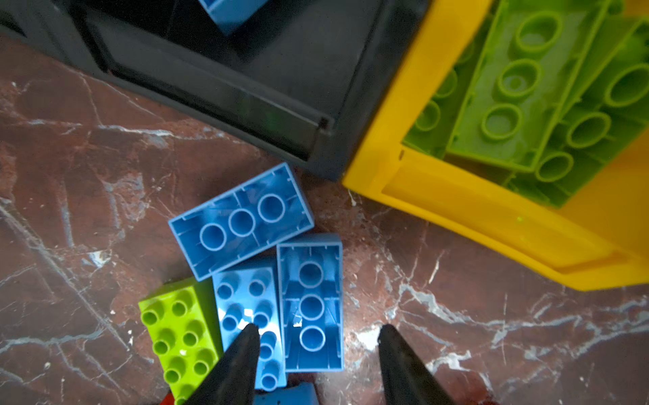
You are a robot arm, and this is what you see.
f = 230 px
Which one's further back, point (x=223, y=201) or point (x=107, y=244)?
point (x=107, y=244)

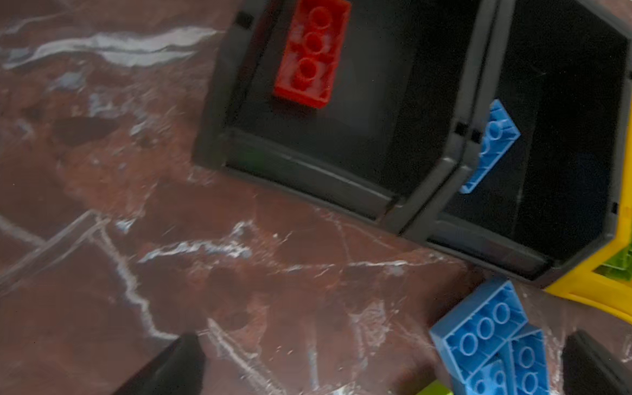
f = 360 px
Which one's further back, point (x=74, y=80) or point (x=383, y=10)?
point (x=383, y=10)

